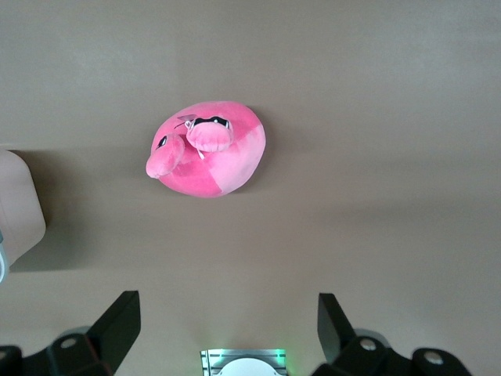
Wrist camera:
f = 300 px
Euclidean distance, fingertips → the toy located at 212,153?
It's 10.3 in.
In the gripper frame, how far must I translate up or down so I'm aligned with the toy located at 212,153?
Move 3.1 in up.
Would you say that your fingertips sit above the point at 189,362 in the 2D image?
Yes.
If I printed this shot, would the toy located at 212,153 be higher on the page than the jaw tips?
Yes.
